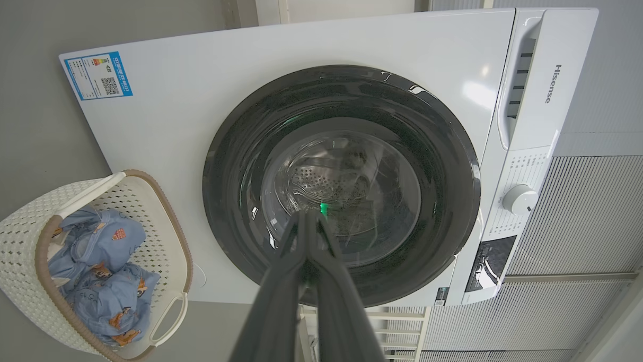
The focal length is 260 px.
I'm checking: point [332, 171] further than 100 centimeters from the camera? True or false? False.
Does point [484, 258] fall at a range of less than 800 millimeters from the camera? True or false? True.
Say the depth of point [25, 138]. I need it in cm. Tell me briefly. From the lens, point [25, 138] is about 33.9 centimeters away.
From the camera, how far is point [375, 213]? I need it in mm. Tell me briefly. The camera is separated from point [375, 213] by 506 millimeters.
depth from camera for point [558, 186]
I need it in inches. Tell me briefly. Point [558, 186] has a depth from the camera of 56.3 inches.
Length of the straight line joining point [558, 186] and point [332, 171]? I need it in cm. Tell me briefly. Going straight from point [558, 186] to point [332, 171] covers 160.2 centimeters.
